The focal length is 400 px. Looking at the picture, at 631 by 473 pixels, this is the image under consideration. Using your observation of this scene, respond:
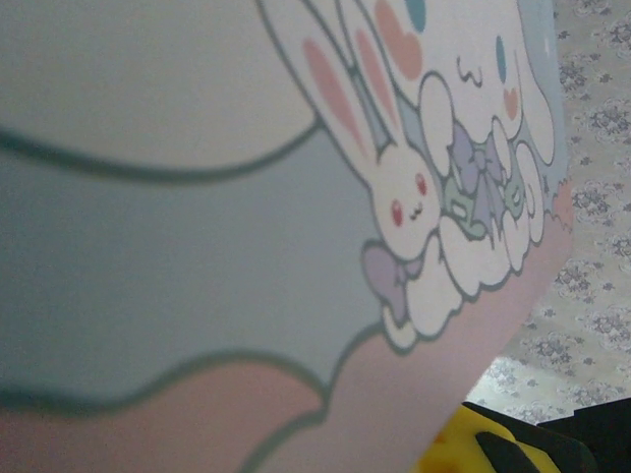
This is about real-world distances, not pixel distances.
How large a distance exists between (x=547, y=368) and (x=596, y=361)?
0.223ft

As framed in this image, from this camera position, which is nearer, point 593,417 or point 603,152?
point 593,417

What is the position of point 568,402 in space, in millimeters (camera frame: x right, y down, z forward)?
(378, 248, 580)

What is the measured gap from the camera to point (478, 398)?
64.5 cm

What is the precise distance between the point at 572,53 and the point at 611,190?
0.678ft

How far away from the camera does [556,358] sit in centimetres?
59.7

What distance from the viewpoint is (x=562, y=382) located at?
1.921 feet

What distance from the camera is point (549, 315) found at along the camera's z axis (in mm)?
599

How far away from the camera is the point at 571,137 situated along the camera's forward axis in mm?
573

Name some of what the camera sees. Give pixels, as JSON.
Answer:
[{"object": "box lid", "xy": [248, 198]}]

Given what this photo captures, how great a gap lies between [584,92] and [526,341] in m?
0.381

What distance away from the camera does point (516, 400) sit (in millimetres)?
615

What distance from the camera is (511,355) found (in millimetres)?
626

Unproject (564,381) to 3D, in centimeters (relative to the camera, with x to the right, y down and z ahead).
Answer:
(37.5, 21.9, 58.4)

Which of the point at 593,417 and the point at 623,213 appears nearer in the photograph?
the point at 593,417

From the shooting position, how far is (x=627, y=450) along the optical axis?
0.111 metres

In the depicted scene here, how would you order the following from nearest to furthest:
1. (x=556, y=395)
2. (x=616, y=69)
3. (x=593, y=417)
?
(x=593, y=417)
(x=616, y=69)
(x=556, y=395)

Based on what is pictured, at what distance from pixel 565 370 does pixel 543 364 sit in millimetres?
30
